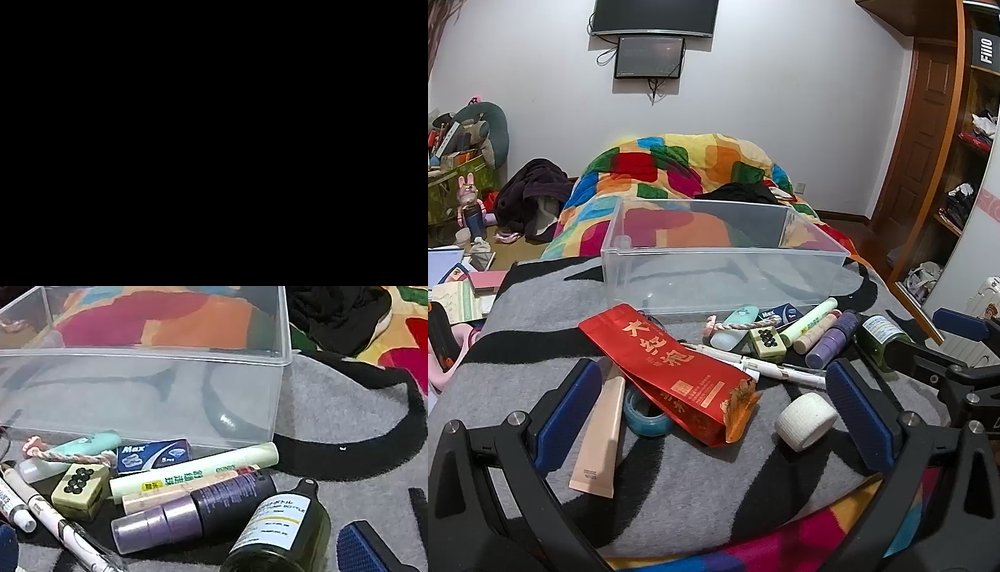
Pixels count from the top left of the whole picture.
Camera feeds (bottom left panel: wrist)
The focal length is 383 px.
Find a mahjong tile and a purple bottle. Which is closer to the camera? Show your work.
Mahjong tile: at (78, 487), depth ≈ 21.7 cm
Purple bottle: at (194, 512), depth ≈ 18.9 cm
Depths: 18.9 < 21.7
Closer to the camera: purple bottle
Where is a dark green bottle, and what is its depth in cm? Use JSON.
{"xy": [275, 552], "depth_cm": 13.8}
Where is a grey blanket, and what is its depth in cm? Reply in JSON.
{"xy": [366, 491], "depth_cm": 21.8}
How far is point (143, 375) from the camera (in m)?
0.235
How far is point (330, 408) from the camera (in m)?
0.288
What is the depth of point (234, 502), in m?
0.190
